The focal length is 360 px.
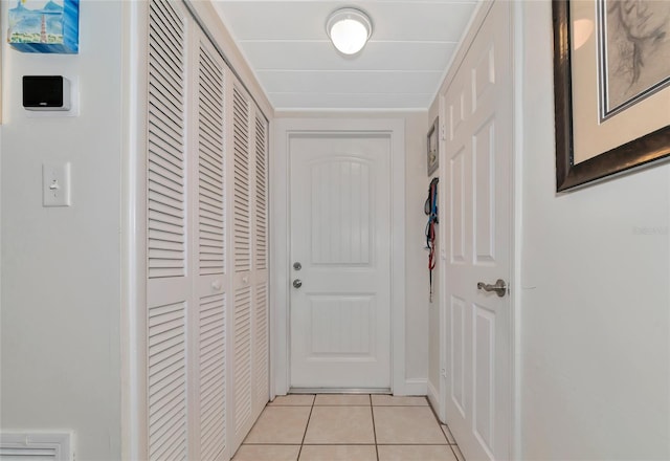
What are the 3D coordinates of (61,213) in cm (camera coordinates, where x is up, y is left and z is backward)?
(5, 72, -96)

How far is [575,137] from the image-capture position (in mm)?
908

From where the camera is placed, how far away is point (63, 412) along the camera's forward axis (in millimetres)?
957

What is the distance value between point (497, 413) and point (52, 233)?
1594 mm

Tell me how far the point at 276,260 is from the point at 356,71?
138 centimetres

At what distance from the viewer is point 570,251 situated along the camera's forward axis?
953mm

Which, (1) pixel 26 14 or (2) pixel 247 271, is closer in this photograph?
(1) pixel 26 14

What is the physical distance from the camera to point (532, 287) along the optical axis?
116 cm

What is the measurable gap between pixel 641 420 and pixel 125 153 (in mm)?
1334

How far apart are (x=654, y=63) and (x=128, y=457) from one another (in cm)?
150

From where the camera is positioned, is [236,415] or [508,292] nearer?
[508,292]

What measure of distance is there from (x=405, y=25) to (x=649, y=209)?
1351 millimetres

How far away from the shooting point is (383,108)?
263 centimetres

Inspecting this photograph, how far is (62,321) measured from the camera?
3.12 feet

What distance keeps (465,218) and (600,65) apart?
1024 mm

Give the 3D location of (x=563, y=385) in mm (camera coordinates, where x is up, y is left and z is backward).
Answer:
(-421, -624, -986)

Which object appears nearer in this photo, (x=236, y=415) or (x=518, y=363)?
(x=518, y=363)

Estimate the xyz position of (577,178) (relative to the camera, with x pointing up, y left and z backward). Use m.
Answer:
(0.13, -0.60, -0.90)

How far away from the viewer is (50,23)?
2.98ft

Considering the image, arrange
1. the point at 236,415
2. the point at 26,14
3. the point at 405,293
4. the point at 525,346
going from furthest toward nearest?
the point at 405,293
the point at 236,415
the point at 525,346
the point at 26,14

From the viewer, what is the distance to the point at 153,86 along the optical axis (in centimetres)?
112

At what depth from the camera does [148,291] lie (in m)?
1.07

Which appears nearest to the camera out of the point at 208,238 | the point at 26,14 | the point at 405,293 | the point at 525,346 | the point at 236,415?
the point at 26,14
